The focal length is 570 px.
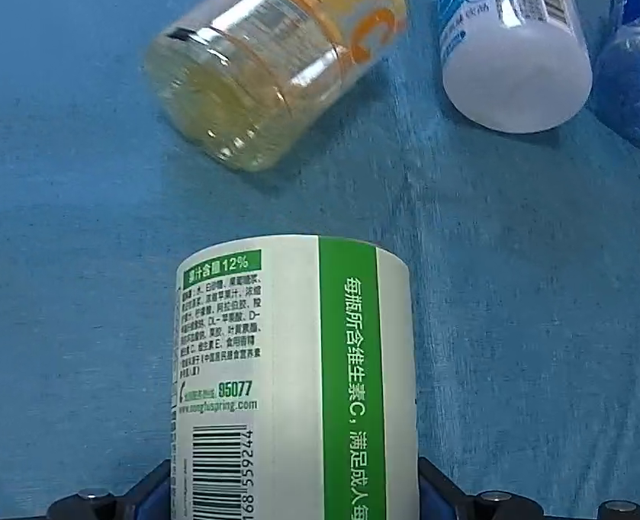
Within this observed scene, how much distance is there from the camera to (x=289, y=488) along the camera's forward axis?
10.3cm

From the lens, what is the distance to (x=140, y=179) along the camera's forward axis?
0.206 m

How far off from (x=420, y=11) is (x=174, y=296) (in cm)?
18.3

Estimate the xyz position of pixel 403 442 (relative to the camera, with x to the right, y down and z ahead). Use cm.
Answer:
(1.8, 3.8, 11.6)

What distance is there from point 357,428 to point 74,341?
11.7cm

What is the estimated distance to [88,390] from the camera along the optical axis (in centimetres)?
17.7

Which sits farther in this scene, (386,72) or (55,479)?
(386,72)

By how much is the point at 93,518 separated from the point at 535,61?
0.208 metres

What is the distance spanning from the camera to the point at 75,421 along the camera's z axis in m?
0.172

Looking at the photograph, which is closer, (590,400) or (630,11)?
(590,400)

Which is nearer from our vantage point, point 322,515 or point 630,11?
point 322,515

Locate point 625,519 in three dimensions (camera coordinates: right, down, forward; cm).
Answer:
(5.7, 4.5, 8.5)

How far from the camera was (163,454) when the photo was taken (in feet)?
0.571

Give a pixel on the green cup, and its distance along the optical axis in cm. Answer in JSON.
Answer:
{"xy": [296, 424], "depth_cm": 10.7}

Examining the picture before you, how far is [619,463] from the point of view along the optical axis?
0.667 ft

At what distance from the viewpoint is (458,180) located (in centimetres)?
23.0

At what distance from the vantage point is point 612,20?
25.2 centimetres

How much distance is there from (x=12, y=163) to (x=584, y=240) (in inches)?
9.50
